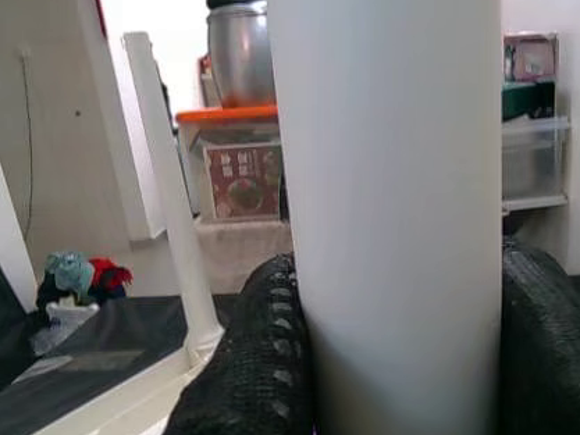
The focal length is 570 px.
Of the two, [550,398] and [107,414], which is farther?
[107,414]

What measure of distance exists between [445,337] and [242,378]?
26 millimetres

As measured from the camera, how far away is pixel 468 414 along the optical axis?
72 millimetres

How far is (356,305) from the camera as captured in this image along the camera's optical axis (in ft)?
0.231

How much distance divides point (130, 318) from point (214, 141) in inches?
19.49

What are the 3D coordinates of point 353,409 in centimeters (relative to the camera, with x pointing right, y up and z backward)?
(0.9, -2.6, -7.4)

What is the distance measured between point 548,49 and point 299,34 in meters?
1.025

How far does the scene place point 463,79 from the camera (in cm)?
6.7

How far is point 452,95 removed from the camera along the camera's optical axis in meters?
0.066

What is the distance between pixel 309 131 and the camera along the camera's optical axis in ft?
0.235

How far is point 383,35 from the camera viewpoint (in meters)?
0.065

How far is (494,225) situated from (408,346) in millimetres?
19

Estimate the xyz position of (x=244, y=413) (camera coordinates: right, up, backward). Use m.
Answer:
(-0.005, -0.021, -0.060)

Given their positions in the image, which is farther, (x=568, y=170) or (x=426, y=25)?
(x=568, y=170)

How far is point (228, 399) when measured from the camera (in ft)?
0.201

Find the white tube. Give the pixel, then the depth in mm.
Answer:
(387, 248), 68 mm

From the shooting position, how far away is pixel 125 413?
58.5 cm

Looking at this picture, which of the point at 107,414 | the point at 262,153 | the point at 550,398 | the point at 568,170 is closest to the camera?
the point at 550,398
